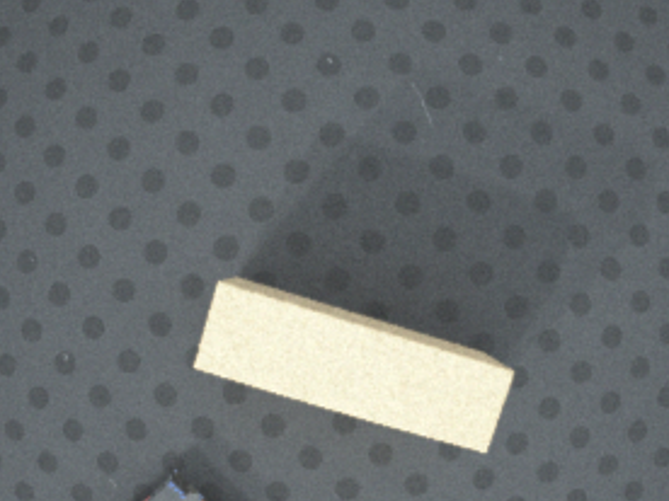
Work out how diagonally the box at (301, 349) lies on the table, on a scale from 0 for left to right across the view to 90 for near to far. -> about 17 degrees
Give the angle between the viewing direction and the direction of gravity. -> about 1 degree
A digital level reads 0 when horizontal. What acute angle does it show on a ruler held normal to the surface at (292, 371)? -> about 90 degrees
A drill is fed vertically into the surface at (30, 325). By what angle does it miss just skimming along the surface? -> about 90 degrees
